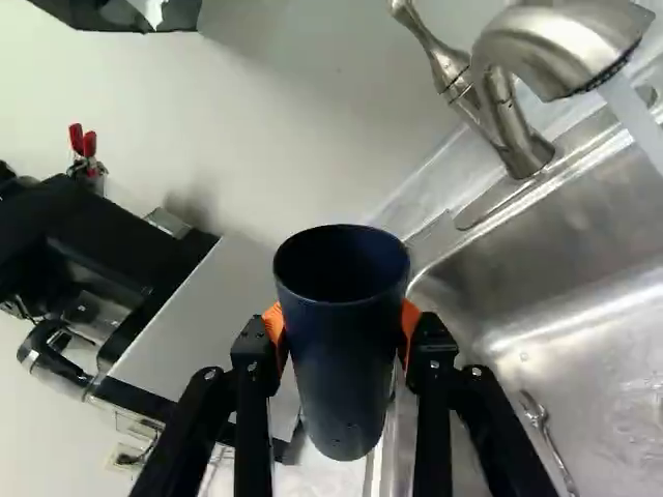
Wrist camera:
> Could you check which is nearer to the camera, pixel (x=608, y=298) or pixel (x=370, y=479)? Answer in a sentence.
Between pixel (x=608, y=298) and pixel (x=370, y=479), the lens is nearest to pixel (x=370, y=479).
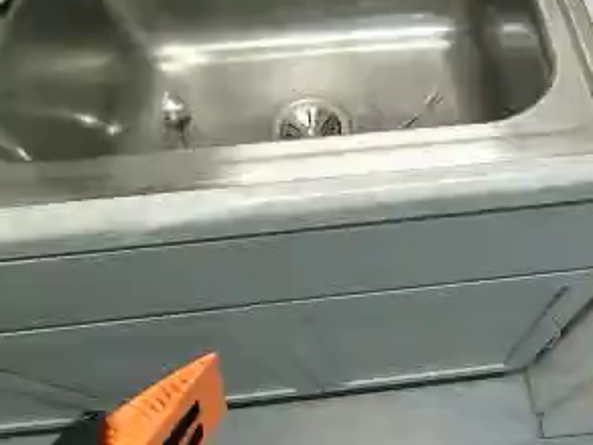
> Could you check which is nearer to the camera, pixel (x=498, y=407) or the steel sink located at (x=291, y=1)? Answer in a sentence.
Between pixel (x=498, y=407) and the steel sink located at (x=291, y=1), the lens is nearest to the steel sink located at (x=291, y=1).
